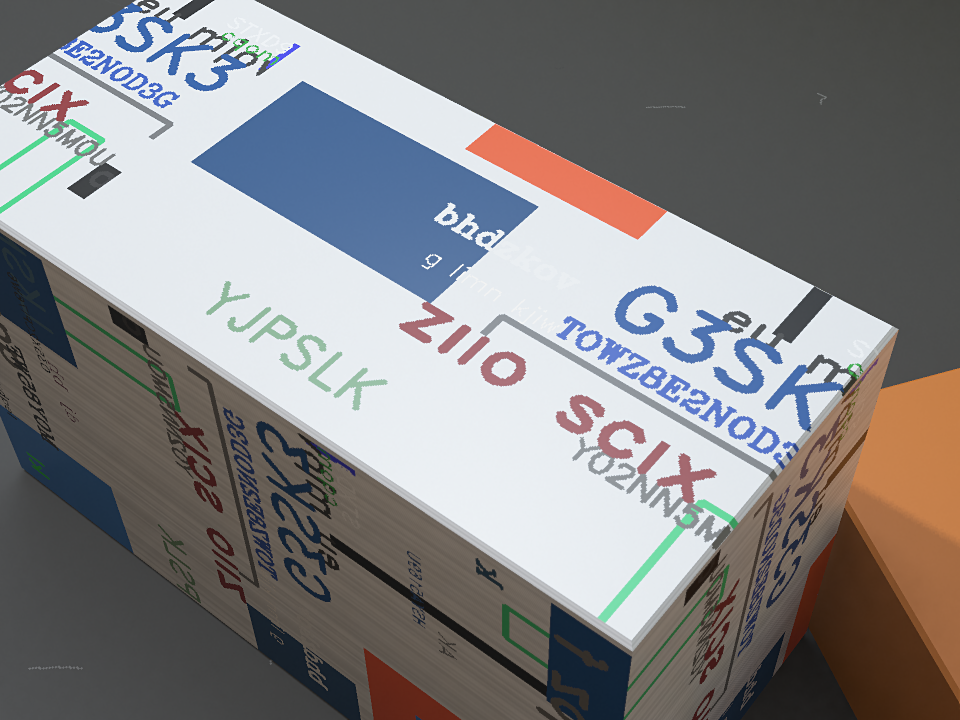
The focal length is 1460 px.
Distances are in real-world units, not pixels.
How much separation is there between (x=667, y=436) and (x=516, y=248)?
4.2 centimetres

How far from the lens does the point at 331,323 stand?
0.214 m

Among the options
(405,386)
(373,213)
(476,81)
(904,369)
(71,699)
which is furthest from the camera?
(476,81)

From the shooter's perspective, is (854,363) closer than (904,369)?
Yes

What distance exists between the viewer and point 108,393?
243 mm

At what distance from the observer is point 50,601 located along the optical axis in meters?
0.285

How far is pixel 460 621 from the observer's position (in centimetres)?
20.7

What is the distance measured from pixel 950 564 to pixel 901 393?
36mm

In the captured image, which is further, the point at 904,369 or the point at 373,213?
the point at 904,369

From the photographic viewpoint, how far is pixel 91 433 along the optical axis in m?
0.262

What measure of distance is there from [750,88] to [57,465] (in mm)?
205

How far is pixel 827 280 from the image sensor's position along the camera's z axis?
13.36 inches

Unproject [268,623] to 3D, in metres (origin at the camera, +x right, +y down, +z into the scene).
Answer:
(-0.038, 0.047, 0.263)

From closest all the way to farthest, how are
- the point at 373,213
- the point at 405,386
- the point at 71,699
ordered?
the point at 405,386
the point at 373,213
the point at 71,699

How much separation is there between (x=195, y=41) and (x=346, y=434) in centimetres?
9.4

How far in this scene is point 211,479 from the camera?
23.7cm

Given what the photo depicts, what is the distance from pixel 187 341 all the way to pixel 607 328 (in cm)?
6.1

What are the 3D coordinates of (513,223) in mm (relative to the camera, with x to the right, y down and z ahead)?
(5, -21, 227)

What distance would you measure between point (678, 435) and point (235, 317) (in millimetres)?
67

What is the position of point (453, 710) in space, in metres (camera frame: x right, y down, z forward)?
(-0.004, 0.055, 0.230)

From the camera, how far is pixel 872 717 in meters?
0.259

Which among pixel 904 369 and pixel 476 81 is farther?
pixel 476 81

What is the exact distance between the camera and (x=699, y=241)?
22.4 cm
